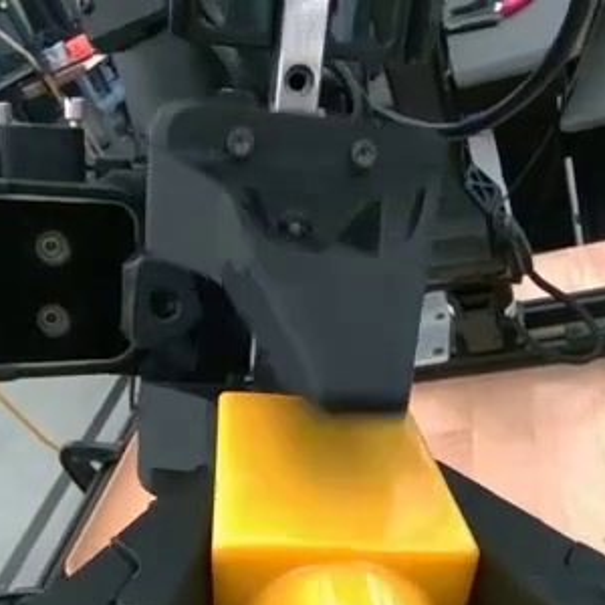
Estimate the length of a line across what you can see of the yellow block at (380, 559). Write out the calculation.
Physical size ≈ 3.1 cm
Edges: (212, 559), (476, 559)
Apparent size = 476 - 212 = 264 px
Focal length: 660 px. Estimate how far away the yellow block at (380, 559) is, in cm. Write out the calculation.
Depth = focal length · physical size / apparent size = 660 · 3.1 / 264 = 7.8 cm
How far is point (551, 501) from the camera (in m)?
0.453
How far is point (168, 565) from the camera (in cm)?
7.0
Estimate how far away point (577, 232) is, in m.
0.851
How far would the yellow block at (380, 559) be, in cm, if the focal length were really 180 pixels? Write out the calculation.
Depth = focal length · physical size / apparent size = 180 · 3.1 / 264 = 2.1 cm
